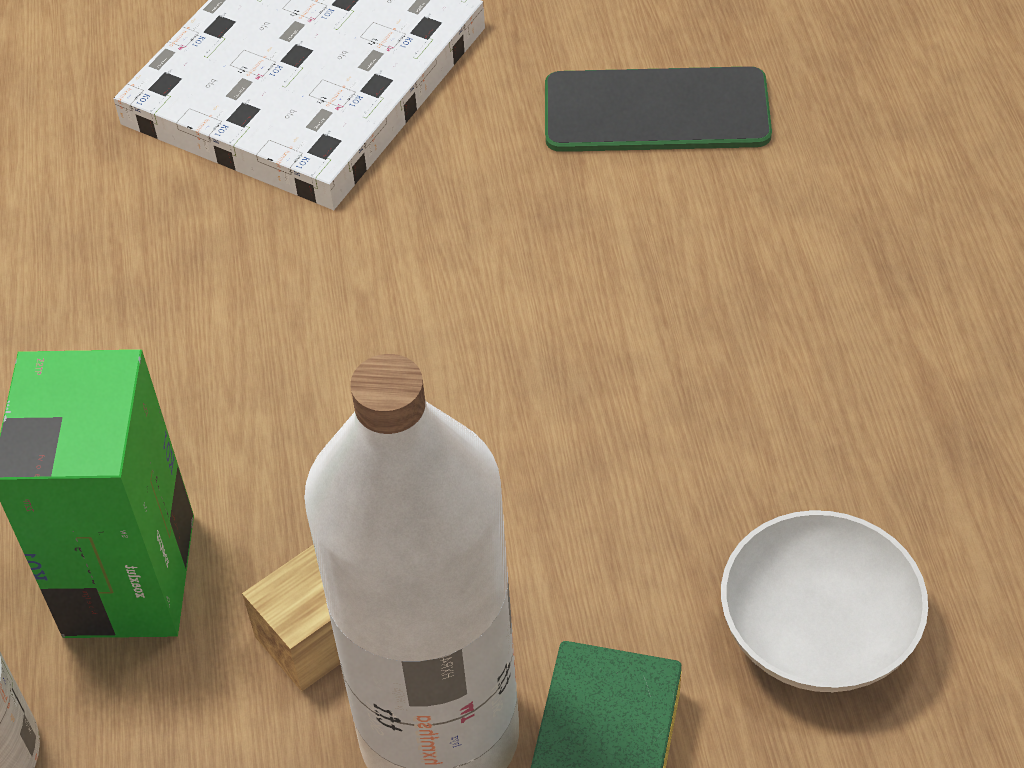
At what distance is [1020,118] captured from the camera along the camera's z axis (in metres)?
1.28

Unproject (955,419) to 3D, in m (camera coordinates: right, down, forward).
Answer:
(0.269, 0.022, 1.130)

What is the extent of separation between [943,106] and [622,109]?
0.22 m

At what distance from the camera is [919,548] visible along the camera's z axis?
3.527 ft

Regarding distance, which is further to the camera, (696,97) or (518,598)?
(696,97)

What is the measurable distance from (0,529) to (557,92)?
0.49 metres

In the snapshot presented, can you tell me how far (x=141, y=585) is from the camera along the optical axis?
3.326 feet

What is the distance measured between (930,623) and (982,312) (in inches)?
9.21

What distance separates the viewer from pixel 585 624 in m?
1.05

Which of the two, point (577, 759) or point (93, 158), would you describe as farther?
point (93, 158)

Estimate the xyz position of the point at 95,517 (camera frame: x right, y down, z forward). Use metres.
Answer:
(-0.215, 0.069, 0.961)

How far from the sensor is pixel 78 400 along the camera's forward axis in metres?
0.96

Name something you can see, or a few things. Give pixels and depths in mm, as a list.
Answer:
- bottle [416,577]: 809 mm
- bowl [824,600]: 1052 mm

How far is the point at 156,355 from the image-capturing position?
118.5cm

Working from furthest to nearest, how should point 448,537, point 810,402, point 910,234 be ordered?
point 910,234 → point 810,402 → point 448,537

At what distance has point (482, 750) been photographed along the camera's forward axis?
3.144ft

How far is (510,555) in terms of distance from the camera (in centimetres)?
108.3

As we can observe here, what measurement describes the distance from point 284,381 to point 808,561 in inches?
13.60
